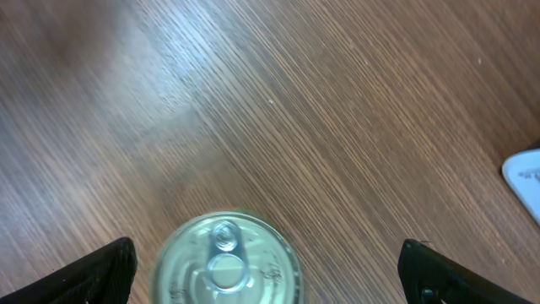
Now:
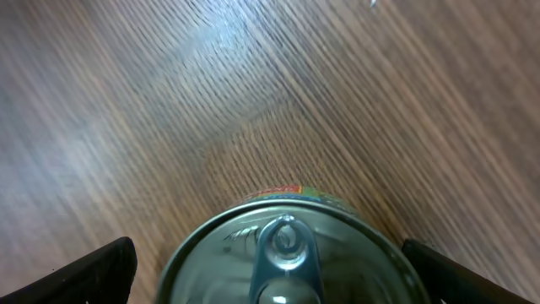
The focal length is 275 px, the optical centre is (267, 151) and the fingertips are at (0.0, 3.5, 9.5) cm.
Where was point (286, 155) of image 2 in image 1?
[223, 190]
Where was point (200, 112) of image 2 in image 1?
[169, 165]
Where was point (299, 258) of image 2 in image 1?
[232, 244]
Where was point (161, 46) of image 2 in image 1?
[143, 124]
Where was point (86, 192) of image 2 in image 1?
[87, 222]
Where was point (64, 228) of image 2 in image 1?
[68, 249]
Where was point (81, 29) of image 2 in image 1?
[87, 112]
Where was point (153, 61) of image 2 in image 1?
[138, 133]
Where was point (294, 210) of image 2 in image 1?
[229, 218]
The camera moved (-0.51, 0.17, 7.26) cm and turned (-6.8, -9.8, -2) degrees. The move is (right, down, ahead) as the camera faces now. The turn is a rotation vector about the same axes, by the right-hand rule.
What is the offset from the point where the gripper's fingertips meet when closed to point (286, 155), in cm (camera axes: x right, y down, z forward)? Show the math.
In image 1: (223, 190)
Lens distortion: small
Without the rotation = (223, 190) rotated by (6.8, 9.8, 2) degrees = (270, 156)
Shift in x = 270 − 286 = -16 px
Pixels from centre = 270 − 267 = 3 px
Depth = (focal length × move right − pixels from centre × move ahead) ÷ shift = (275 × (-0.51) − 3 × 7.26) ÷ (-16) = (-140.25 − 21.78) ÷ (-16) = -162.03 ÷ (-16) = 10.1 cm
Right of the camera = (x − centre x) × depth ÷ focal length = (286 − 267) × 10.1 ÷ 275 = 0.7 cm
Down from the camera = (y − centre y) × depth ÷ focal length = (155 − 151) × 10.1 ÷ 275 = 0.1 cm
Offset = (right, down, depth) − fingertips = (0.7, 0.1, 10.1) − (0.0, 3.5, 9.5) = (0.7, -3.4, 0.6) cm
Would the fingertips close on that exact spot? no
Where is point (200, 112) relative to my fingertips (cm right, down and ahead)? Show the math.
In image 1: (169, 165)
Lens distortion: small
Without the rotation = (169, 165) rotated by (6.8, 9.8, 2) degrees = (220, 130)
Shift in x = 220 − 200 = 20 px
Pixels from centre = 220 − 267 = -47 px
Depth = (focal length × move right − pixels from centre × move ahead) ÷ shift = (275 × (-0.51) − (-47) × 7.26) ÷ 20 = (-140.25 − (-341.22)) ÷ 20 = 200.97 ÷ 20 = 10.0 cm
Right of the camera = (x − centre x) × depth ÷ focal length = (200 − 267) × 10.0 ÷ 275 = -2.4 cm
Down from the camera = (y − centre y) × depth ÷ focal length = (112 − 151) × 10.0 ÷ 275 = -1.4 cm
Offset = (right, down, depth) − fingertips = (-2.4, -1.4, 10.0) − (0.0, 3.5, 9.5) = (-2.4, -4.9, 0.5) cm
Would the fingertips close on that exact spot? no
